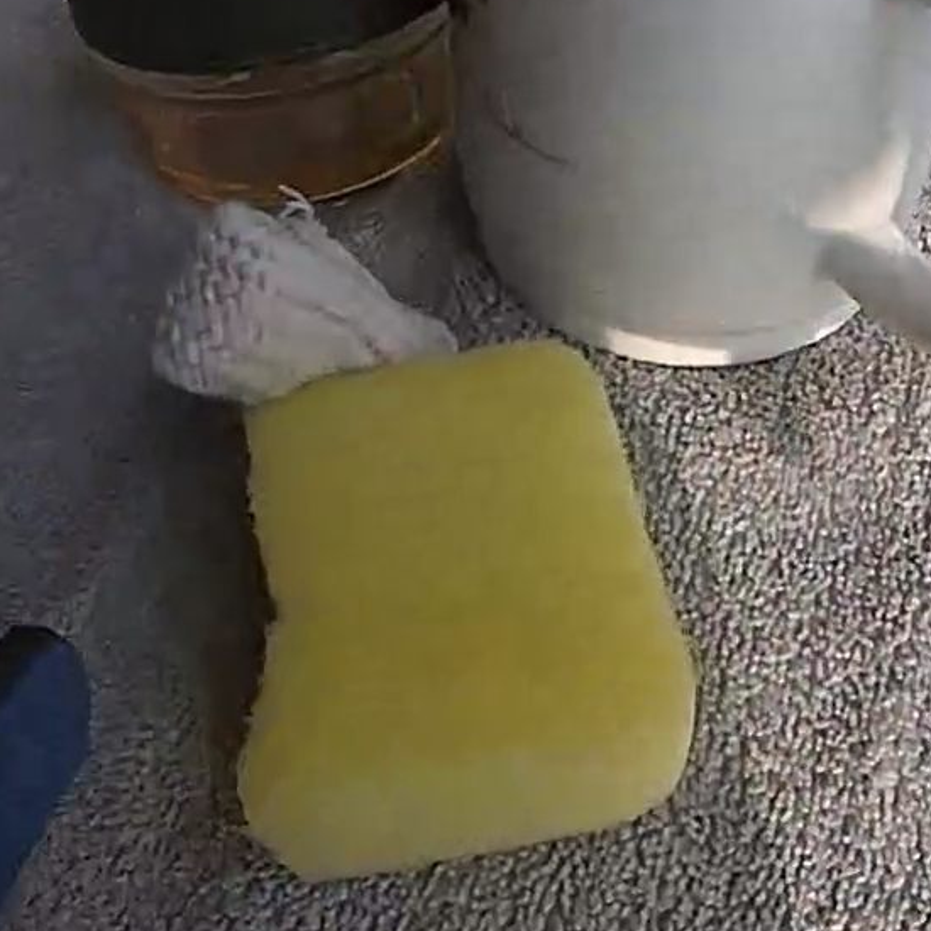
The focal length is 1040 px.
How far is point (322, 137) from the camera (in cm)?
20.1
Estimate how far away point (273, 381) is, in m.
0.146
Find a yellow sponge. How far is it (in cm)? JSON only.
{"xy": [474, 662], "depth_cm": 12.0}
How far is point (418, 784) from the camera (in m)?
0.111
